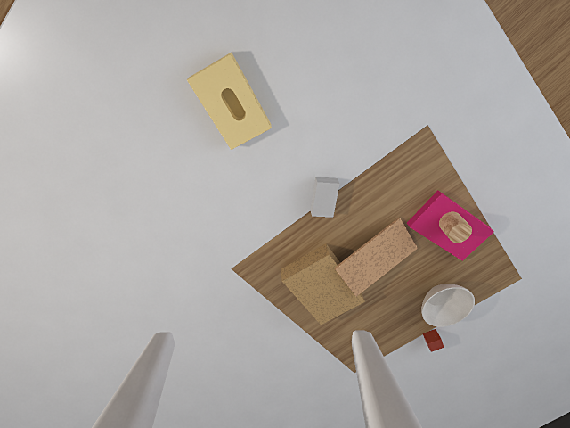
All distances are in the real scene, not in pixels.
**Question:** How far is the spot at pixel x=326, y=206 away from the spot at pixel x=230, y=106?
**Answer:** 17.1 cm

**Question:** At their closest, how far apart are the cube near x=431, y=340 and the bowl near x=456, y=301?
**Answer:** 4.0 cm

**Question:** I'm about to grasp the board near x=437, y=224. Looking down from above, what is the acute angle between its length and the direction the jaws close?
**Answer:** 36 degrees

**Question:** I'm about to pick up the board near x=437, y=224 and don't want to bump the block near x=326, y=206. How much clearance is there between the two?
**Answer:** 11.2 cm

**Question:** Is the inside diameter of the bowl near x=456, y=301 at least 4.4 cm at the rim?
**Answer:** yes

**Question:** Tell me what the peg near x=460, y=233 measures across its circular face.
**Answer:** 3.0 cm

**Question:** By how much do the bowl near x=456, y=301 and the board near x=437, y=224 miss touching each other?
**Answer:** 3.8 cm

